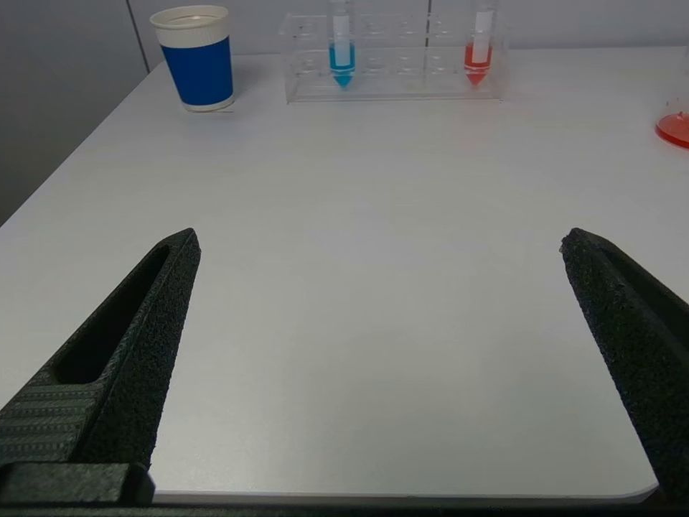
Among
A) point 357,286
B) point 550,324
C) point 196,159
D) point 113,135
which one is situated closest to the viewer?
point 550,324

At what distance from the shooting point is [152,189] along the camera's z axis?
392mm

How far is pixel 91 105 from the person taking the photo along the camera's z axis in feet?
2.38

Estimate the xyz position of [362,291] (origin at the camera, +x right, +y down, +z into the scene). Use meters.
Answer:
(0.012, 0.021, 0.293)

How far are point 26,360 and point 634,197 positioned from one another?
43.3 centimetres

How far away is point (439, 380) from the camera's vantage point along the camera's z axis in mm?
242

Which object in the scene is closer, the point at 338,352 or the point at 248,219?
the point at 338,352

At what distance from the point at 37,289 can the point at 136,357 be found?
276 mm

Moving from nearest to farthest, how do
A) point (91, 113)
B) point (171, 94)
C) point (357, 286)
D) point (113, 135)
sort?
point (357, 286)
point (113, 135)
point (171, 94)
point (91, 113)

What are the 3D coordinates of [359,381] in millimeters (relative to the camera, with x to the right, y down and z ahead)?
(8, 65, 244)

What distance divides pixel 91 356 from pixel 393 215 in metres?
0.29

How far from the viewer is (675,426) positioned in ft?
0.26

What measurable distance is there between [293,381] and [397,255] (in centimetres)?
11.7

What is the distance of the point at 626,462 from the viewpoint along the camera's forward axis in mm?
207

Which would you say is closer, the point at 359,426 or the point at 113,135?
the point at 359,426

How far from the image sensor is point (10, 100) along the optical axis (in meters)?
0.72

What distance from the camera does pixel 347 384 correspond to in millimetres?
243

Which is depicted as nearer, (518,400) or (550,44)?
(518,400)

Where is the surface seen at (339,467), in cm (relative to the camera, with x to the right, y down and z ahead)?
(-0.2, 9.5, 21.0)

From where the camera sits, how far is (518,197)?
14.37 inches

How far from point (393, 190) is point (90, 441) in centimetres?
32.9

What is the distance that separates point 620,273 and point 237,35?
0.66 metres

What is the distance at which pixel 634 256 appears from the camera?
1.019 feet
